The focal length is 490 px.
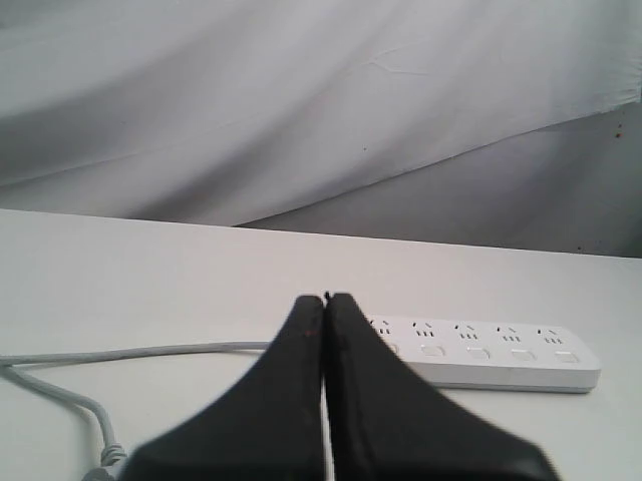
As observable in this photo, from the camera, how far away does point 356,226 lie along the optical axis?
953 mm

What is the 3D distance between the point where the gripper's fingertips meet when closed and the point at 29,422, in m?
0.319

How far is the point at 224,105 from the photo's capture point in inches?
32.00

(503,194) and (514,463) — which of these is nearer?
(514,463)

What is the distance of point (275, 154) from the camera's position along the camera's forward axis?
86.3 cm

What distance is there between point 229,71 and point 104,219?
0.308 metres

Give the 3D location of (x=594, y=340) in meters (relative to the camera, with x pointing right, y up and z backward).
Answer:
(0.299, -0.133, -0.542)

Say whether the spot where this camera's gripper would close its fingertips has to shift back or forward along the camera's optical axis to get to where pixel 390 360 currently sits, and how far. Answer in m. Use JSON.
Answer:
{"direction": "back", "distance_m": 0.034}

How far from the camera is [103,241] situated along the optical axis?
0.596 meters

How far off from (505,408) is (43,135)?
0.748 meters

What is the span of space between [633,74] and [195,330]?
0.888m

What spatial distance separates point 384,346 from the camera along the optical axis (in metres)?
0.089

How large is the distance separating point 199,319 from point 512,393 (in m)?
0.294

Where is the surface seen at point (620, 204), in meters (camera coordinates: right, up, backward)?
(0.611, 0.027, -1.013)

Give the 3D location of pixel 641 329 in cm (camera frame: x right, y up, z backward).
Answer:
(37.5, -13.0, -58.1)

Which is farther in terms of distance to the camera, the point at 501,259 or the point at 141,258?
the point at 501,259

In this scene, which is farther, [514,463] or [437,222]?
[437,222]

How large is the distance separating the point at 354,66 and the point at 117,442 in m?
0.663

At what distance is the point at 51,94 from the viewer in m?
0.760

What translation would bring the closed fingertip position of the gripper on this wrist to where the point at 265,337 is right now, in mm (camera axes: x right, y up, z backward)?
(-53, -81, -348)

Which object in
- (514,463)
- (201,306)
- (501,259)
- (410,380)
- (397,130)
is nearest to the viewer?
(514,463)

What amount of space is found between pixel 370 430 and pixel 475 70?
0.889m

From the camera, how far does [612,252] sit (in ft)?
3.477

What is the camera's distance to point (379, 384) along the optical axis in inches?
3.00

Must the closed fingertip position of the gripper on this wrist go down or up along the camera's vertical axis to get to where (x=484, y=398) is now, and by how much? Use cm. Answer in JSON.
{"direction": "down", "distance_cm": 12.3}

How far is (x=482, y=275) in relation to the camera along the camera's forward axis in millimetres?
654

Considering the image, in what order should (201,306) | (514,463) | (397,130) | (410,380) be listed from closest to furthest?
(514,463)
(410,380)
(201,306)
(397,130)
